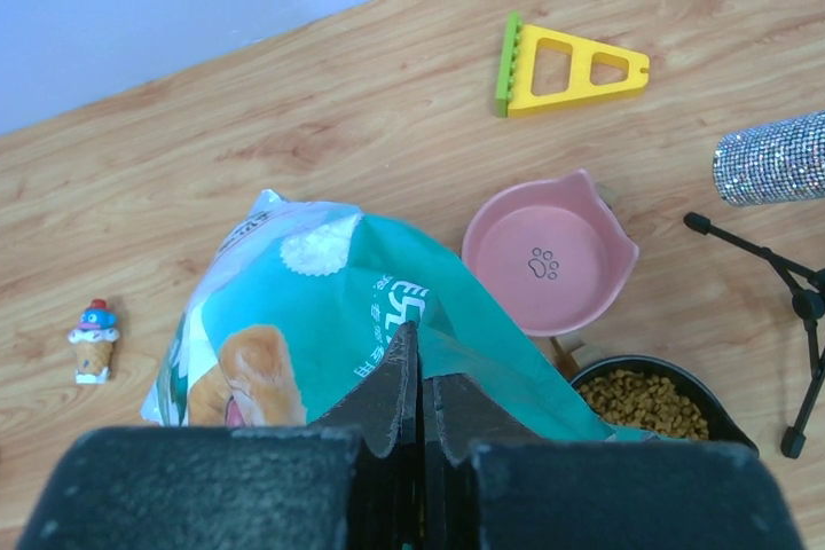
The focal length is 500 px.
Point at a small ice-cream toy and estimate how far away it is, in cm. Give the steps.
Pixel: (93, 335)
Opposite edges: (93, 300), (93, 383)
Apparent span = 383 - 300 = 83 px
Real span ≈ 7.8 cm
Distance from the camera = focal length · real span / apparent span = 500 · 7.8 / 83 = 47.0 cm
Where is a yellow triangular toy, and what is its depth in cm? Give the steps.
Pixel: (525, 37)
Opposite edges: (501, 63), (643, 86)
Apparent span = √((643 - 501)² + (86 - 63)²) = 144 px
Real span ≈ 13.2 cm
Distance from the camera = focal length · real span / apparent span = 500 · 13.2 / 144 = 45.8 cm
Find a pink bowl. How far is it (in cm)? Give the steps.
Pixel: (549, 252)
Opposite edges: (506, 189), (594, 318)
Apparent span = √((594 - 506)² + (318 - 189)²) = 156 px
Real span ≈ 12.4 cm
Distance from the camera = focal length · real span / apparent span = 500 · 12.4 / 156 = 39.7 cm
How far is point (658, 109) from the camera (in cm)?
45.6
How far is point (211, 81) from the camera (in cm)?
55.0
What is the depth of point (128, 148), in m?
0.547
